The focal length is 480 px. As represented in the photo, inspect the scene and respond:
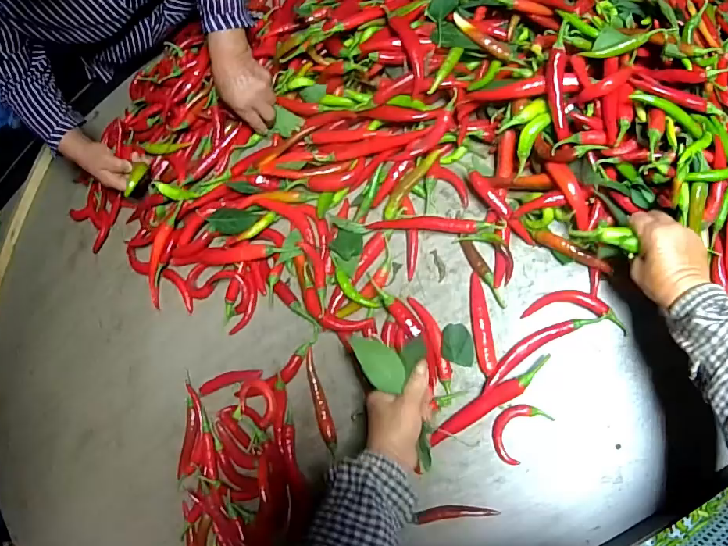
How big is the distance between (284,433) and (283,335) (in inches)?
5.30

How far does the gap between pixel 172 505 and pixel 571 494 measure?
582 millimetres

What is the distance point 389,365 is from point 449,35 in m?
0.438

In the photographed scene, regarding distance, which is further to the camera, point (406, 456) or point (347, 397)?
point (347, 397)

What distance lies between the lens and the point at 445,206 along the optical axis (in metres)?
0.628

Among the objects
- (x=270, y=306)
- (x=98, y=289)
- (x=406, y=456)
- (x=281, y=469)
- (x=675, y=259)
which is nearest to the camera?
(x=675, y=259)

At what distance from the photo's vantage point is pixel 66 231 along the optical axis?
33.81 inches

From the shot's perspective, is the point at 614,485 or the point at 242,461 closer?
the point at 614,485

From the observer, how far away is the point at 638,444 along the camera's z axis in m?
0.484

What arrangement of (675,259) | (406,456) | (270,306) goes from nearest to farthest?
(675,259), (406,456), (270,306)

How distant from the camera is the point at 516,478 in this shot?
524mm

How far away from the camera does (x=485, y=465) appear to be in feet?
1.767

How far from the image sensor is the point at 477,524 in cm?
52.2

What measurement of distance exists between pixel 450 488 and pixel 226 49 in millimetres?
671

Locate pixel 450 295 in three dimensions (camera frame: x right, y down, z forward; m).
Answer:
(0.109, 0.029, 0.602)

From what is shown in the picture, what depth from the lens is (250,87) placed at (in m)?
0.656

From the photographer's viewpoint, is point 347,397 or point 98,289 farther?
point 98,289

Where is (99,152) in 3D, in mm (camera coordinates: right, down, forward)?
(-422, -192, 659)

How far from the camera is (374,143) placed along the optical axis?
0.642m

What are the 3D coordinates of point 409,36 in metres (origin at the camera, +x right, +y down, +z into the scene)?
(0.049, -0.321, 0.594)

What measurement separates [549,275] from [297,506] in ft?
1.486

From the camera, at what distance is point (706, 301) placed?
13.76 inches

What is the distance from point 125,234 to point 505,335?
673mm
